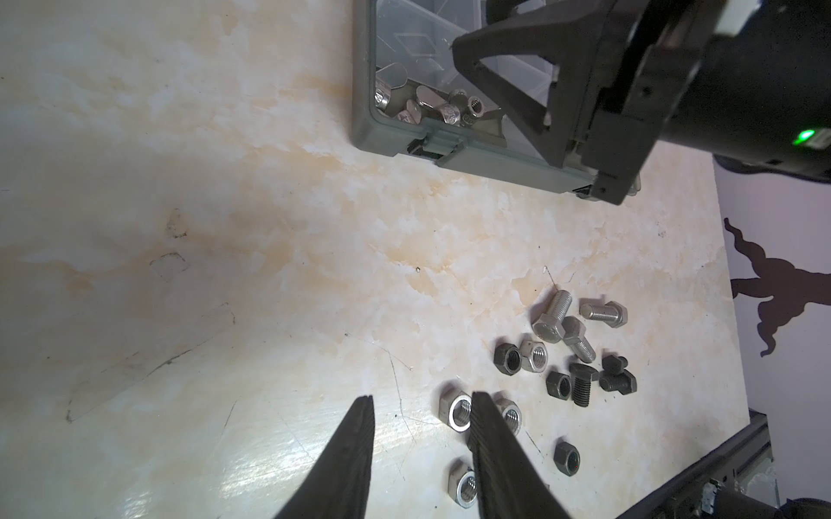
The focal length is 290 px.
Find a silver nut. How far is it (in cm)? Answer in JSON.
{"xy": [532, 350], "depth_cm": 24.8}
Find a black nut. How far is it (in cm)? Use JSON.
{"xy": [506, 354], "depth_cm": 23.4}
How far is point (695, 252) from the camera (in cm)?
47.9
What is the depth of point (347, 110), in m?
0.20
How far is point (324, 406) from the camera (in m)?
0.17
